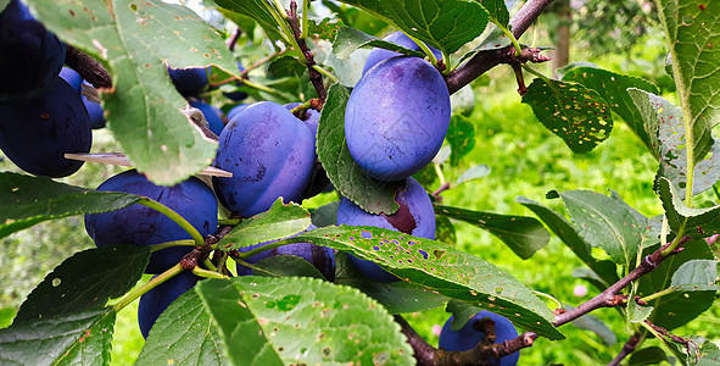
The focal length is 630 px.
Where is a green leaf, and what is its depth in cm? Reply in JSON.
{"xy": [440, 272], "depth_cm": 18.2}
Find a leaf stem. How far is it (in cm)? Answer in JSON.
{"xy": [148, 287], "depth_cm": 18.3}
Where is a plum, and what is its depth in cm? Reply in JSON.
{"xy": [152, 220], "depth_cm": 19.9}
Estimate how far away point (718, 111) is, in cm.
19.9
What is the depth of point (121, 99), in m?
0.142
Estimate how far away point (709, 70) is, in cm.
19.2
